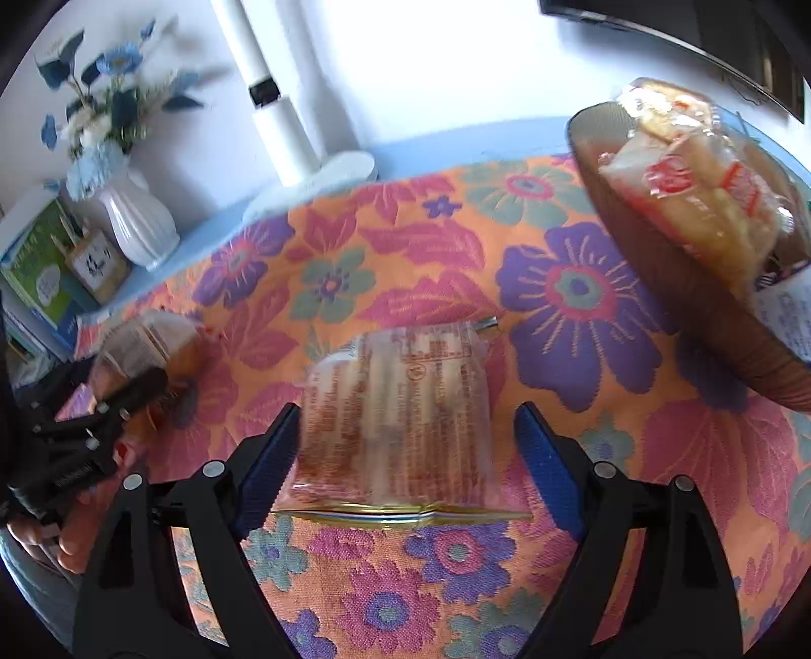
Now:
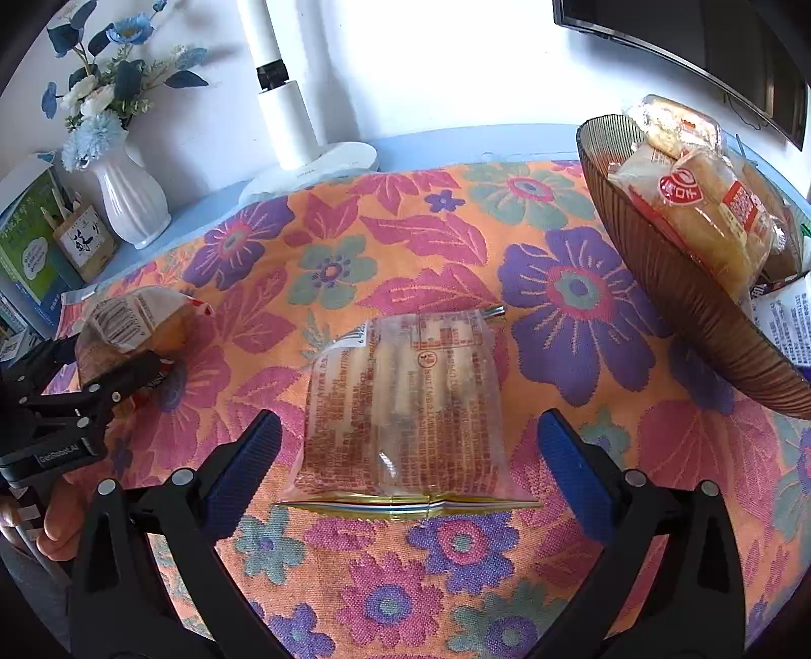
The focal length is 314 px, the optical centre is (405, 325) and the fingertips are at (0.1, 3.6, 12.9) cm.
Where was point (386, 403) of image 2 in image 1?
[376, 415]
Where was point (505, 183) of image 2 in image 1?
[503, 182]
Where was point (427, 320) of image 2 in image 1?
[417, 333]
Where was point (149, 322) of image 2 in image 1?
[160, 348]
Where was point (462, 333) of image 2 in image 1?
[451, 345]
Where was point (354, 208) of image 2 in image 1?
[352, 220]
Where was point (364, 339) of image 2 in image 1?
[355, 353]
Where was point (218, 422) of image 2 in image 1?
[227, 437]
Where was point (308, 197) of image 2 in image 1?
[307, 213]
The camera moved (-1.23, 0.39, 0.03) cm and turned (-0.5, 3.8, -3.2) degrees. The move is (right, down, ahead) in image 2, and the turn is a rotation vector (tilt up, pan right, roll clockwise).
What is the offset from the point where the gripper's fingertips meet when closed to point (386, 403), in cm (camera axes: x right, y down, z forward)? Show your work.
Match in image 1: (376, 415)
Lens distortion: small
Corrected for the turn = (376, 415) rotated by (0.5, -3.8, 3.2) degrees = (350, 410)
Disparity in x = 350 - 386 = -36 px
Pixels from centre = 350 - 405 = -55 px
Depth = (focal length * move right - pixels from centre * move ahead) / disparity = (314 * (-1.23) - (-55) * 0.03) / (-36) = (-386.22 - (-1.65)) / (-36) = -384.57 / (-36) = 10.7 cm
Right of the camera = (x - centre x) * depth / focal length = (386 - 405) * 10.7 / 314 = -0.6 cm
Down from the camera = (y - centre y) * depth / focal length = (403 - 325) * 10.7 / 314 = 2.7 cm
Offset = (right, down, depth) - fingertips = (-0.6, 2.7, 10.7) - (0.1, 3.6, 12.9) = (-0.7, -0.9, -2.2) cm
Between the fingers? maybe
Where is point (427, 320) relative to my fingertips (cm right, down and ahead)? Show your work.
Match in image 1: (417, 333)
Lens distortion: small
Corrected for the turn = (417, 333) rotated by (0.5, -3.8, 3.2) degrees = (396, 330)
Disparity in x = 396 - 427 = -31 px
Pixels from centre = 396 - 405 = -9 px
Depth = (focal length * move right - pixels from centre * move ahead) / disparity = (314 * (-1.23) - (-9) * 0.03) / (-31) = (-386.22 - (-0.27)) / (-31) = -385.95 / (-31) = 12.4 cm
Right of the camera = (x - centre x) * depth / focal length = (427 - 405) * 12.4 / 314 = 0.9 cm
Down from the camera = (y - centre y) * depth / focal length = (320 - 325) * 12.4 / 314 = -0.2 cm
Offset = (right, down, depth) - fingertips = (0.9, -0.2, 12.4) - (0.1, 3.6, 12.9) = (0.8, -3.8, -0.5) cm
Between the fingers? no
